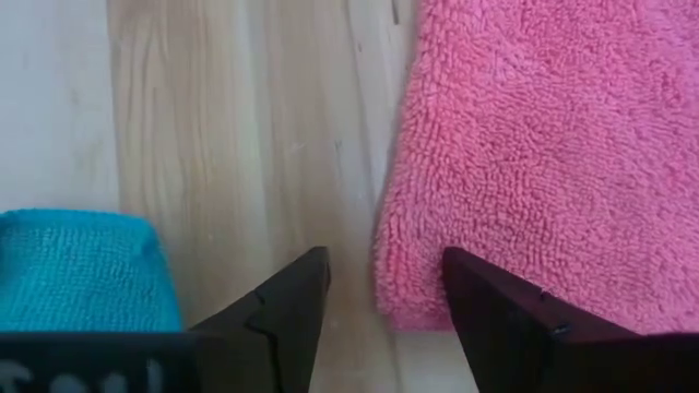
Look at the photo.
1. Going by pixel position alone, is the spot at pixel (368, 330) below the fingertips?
yes
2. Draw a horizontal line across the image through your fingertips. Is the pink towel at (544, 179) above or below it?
above
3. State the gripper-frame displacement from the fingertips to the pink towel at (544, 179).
right 51 millimetres / up 22 millimetres / forward 10 millimetres
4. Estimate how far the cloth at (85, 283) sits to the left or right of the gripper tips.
left 79 millimetres
